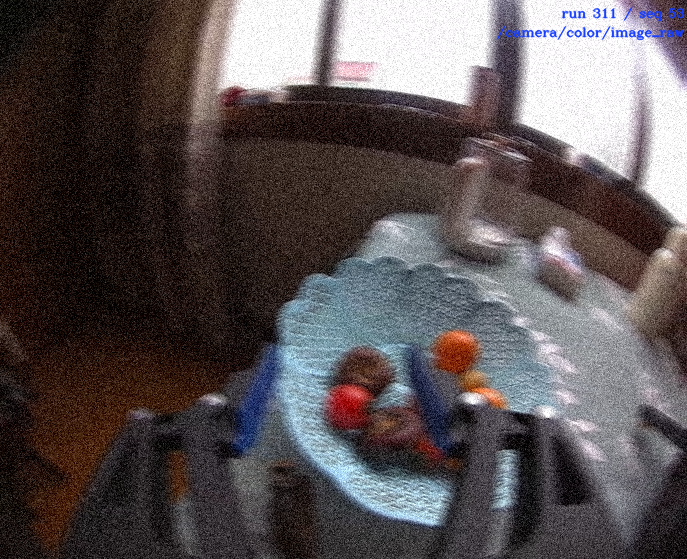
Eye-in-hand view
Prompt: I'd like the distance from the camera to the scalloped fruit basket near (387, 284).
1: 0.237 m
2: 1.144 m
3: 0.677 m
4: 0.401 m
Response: 1

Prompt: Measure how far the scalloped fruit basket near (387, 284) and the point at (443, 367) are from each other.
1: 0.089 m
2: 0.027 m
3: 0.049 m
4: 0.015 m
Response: 1

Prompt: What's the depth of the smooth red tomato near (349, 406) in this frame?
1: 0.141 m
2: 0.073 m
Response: 1

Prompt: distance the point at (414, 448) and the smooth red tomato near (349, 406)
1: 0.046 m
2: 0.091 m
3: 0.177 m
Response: 1

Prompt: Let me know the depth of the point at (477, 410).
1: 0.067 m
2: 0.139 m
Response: 1

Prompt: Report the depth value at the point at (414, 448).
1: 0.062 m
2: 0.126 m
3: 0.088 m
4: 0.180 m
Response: 2

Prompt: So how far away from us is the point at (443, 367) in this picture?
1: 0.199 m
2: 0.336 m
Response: 1

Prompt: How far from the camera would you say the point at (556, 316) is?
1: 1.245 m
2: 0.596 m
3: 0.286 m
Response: 3

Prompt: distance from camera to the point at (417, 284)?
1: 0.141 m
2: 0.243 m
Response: 2

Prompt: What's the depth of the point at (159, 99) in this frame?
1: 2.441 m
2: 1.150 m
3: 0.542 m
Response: 3

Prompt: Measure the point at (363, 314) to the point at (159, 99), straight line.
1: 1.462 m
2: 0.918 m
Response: 2

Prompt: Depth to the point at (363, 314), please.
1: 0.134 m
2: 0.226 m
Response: 2

